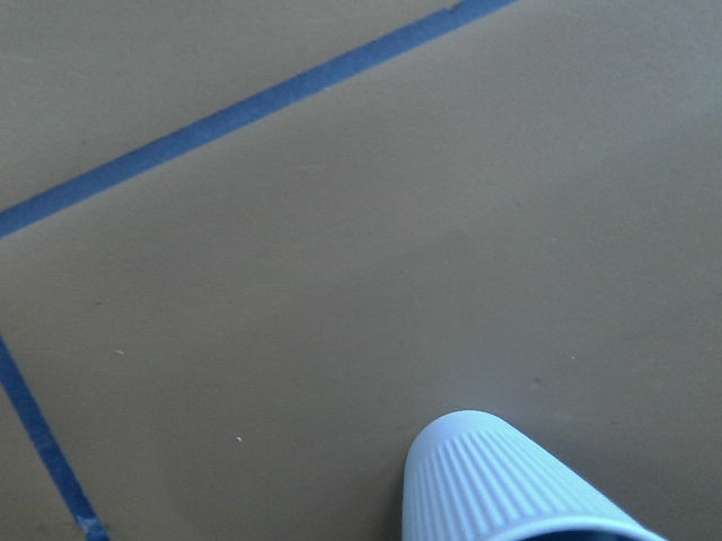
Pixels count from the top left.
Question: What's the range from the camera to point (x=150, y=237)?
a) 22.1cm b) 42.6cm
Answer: a

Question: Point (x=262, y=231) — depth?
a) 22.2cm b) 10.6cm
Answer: a

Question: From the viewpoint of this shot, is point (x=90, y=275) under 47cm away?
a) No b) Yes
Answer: b

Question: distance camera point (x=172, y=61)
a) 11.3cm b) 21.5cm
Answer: b

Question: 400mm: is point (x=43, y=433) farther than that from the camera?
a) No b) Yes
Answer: a

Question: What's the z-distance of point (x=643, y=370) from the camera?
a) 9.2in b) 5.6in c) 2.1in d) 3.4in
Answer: a

